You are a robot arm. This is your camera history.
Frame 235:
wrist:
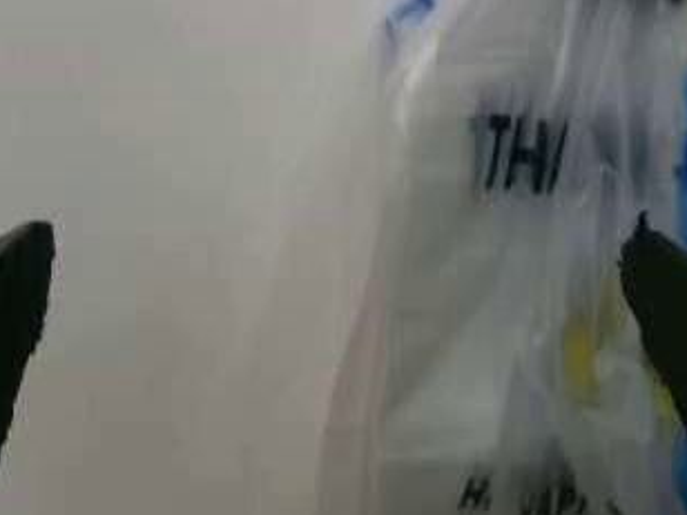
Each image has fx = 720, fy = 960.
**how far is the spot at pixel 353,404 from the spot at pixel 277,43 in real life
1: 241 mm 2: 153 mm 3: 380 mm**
2

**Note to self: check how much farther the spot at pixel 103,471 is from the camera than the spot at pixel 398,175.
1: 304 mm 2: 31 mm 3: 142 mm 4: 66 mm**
4

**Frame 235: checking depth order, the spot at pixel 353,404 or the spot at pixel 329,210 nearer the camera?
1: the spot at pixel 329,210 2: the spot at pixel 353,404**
2

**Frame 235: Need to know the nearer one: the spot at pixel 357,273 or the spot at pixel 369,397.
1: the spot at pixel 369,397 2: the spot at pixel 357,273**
1

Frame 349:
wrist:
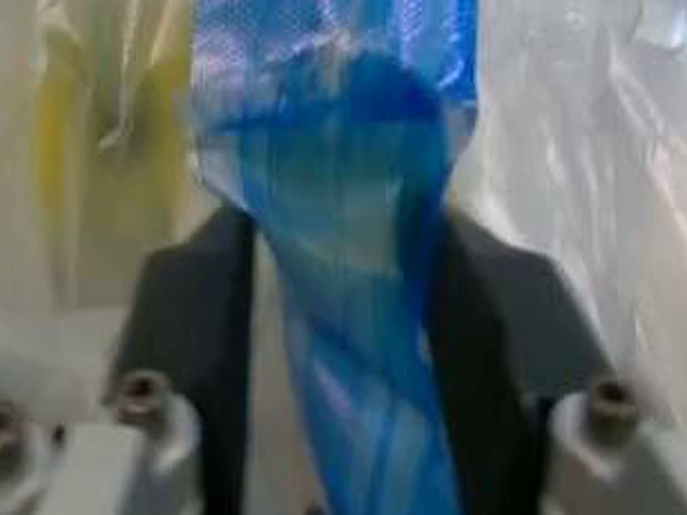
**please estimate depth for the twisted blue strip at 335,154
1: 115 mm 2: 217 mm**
1

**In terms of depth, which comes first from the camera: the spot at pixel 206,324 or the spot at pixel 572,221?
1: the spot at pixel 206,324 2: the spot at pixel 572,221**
1

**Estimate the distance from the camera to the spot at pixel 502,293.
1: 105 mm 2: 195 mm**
1

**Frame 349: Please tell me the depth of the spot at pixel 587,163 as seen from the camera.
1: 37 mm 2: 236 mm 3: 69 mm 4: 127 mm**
2

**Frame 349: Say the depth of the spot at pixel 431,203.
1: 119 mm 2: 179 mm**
1

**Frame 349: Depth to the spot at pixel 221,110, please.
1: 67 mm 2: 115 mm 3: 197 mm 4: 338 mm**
2

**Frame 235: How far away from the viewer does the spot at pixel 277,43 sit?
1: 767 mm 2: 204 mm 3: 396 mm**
3

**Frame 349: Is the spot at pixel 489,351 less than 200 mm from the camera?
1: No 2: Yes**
2

